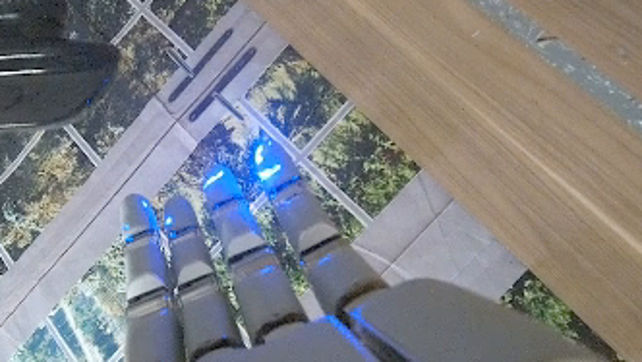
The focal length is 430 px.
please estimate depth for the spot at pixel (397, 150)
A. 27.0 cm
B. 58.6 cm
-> B
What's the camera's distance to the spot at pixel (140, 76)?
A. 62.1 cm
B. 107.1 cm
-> A
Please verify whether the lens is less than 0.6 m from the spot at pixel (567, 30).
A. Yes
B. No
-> A
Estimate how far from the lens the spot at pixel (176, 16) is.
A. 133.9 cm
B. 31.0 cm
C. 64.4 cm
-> C
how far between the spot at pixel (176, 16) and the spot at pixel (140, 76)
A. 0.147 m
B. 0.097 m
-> B
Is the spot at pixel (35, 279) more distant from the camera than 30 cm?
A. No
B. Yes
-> B
